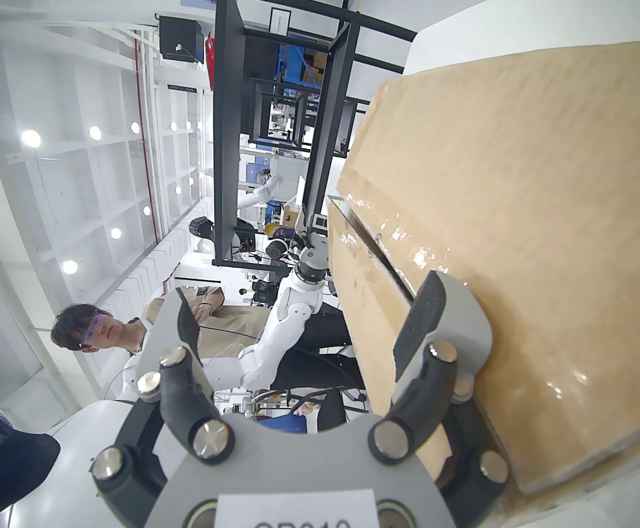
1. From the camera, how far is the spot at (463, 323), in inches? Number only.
3.1
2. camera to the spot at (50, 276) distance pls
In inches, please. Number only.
120.4
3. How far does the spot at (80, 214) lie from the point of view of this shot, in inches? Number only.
136.1
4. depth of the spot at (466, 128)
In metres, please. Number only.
0.117
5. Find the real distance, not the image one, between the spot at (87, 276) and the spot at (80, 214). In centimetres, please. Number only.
98.0
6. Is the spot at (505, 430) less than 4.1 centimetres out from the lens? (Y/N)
N.
